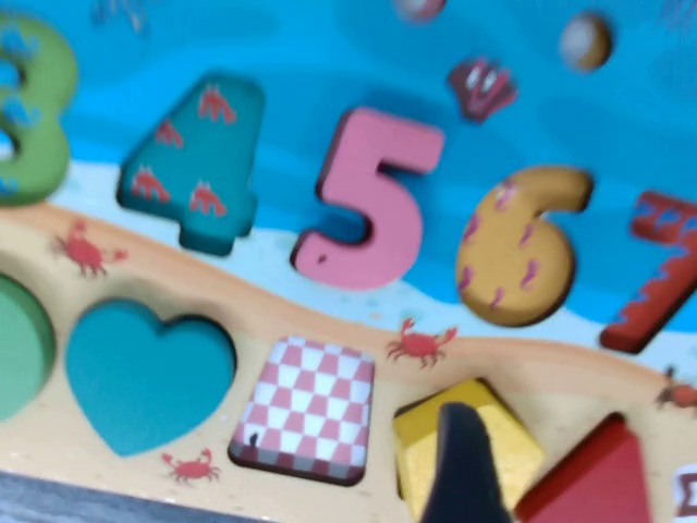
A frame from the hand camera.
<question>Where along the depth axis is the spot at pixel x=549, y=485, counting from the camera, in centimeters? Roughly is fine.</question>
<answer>around 21 centimeters</answer>
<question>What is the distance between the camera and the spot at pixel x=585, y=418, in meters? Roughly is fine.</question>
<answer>around 0.20 meters</answer>
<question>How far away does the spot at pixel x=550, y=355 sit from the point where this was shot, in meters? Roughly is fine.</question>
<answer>around 0.19 meters</answer>
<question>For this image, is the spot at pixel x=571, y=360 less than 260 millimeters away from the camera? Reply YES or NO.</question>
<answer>YES</answer>
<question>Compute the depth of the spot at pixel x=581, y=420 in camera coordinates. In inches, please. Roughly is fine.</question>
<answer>around 8 inches</answer>
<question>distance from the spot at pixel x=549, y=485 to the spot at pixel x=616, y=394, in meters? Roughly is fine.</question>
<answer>around 0.04 meters</answer>
